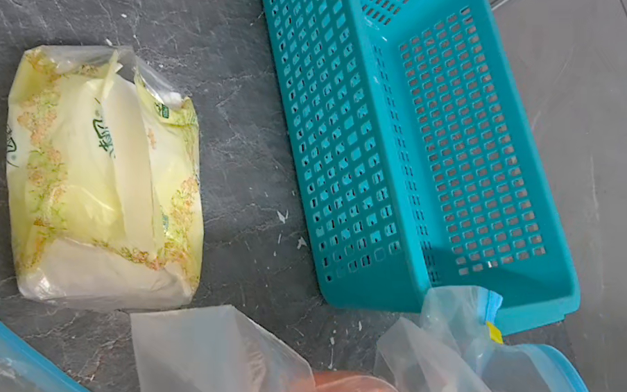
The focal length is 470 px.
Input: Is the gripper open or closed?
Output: It looks open.
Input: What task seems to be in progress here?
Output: Probably putting a pack into a basket.
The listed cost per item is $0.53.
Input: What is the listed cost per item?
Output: The listed cost per item is $0.53.
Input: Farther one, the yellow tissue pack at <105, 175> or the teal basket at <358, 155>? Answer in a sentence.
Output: Between the yellow tissue pack at <105, 175> and the teal basket at <358, 155>, the object deeper in the scene is the teal basket.
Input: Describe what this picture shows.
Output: A yellow floral plastic pack and a teal perforated basket sit on a dark grey marbled surface, with translucent plastic-like pieces along the bottom edge.
